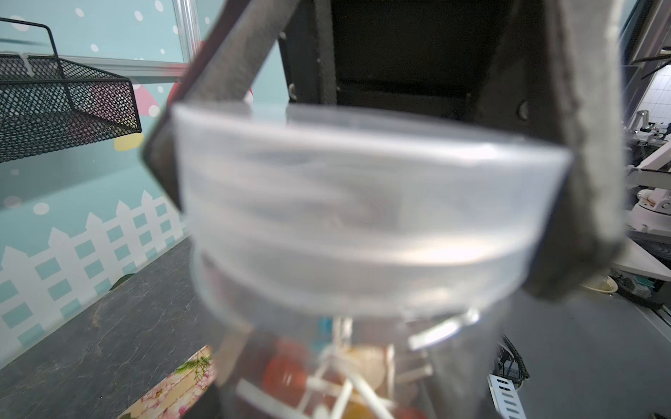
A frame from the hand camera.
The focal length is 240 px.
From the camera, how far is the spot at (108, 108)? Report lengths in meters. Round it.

Estimated at 0.42 meters.

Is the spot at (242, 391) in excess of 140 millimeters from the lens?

No.

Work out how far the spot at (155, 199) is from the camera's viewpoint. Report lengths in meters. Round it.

Approximately 0.67 meters.

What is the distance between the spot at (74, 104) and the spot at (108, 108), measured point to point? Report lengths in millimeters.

About 74 millimeters.

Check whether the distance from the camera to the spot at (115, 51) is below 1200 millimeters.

Yes.

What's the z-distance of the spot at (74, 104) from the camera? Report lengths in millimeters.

Roughly 428 millimeters from the viewpoint.

